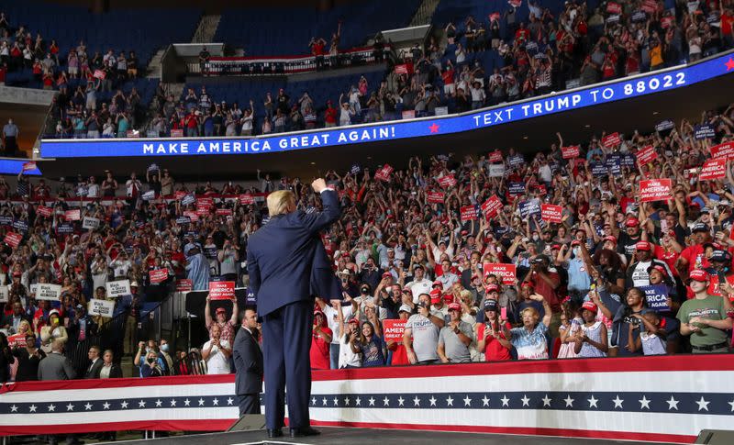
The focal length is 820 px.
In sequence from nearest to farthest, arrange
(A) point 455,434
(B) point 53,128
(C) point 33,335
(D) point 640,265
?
(A) point 455,434
(D) point 640,265
(C) point 33,335
(B) point 53,128

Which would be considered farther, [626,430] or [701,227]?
[701,227]

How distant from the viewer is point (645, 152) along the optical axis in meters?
15.1

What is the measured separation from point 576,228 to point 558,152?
7678mm

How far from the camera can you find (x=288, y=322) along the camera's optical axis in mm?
5512

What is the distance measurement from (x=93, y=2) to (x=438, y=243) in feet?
87.1

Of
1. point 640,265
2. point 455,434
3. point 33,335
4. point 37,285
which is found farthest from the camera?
point 37,285

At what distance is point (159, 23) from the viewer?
114ft

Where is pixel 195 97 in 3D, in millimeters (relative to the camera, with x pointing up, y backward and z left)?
(4427, -29078, 6071)

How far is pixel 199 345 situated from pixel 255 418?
1237cm

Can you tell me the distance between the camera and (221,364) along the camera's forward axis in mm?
11086

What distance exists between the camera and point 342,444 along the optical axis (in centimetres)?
497

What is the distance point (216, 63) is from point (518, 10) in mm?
12262

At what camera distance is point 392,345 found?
34.7 ft

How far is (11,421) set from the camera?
11.4 metres

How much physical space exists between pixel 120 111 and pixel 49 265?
10141 millimetres

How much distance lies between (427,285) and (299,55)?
67.4 ft

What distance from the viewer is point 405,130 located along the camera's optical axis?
24.3 m

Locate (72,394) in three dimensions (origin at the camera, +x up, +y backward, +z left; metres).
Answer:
(-2.39, -11.38, 4.09)

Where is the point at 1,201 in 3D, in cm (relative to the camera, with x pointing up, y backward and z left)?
(67, -2584, 1153)

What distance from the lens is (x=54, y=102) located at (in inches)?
1123

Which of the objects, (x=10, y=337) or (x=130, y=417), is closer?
(x=130, y=417)

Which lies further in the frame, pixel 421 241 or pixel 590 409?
pixel 421 241
